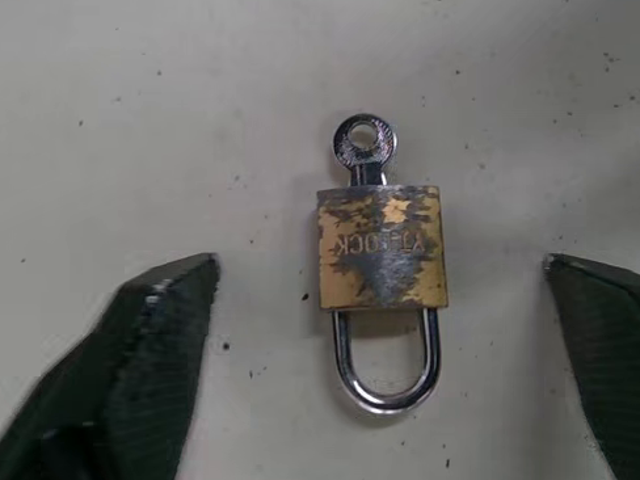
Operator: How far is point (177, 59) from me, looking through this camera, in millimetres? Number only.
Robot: 116
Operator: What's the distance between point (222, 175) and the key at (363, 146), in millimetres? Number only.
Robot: 30
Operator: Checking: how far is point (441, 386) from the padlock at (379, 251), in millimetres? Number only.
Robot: 27
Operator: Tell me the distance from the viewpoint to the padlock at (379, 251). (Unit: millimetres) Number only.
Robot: 94
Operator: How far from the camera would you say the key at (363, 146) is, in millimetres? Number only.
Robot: 107
